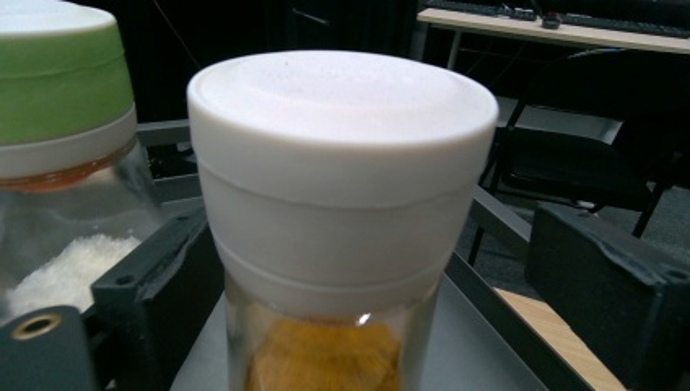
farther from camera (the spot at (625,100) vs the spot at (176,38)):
the spot at (176,38)
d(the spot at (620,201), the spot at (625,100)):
0.31 m
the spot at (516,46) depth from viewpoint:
1.70 m
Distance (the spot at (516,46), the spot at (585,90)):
0.89 m
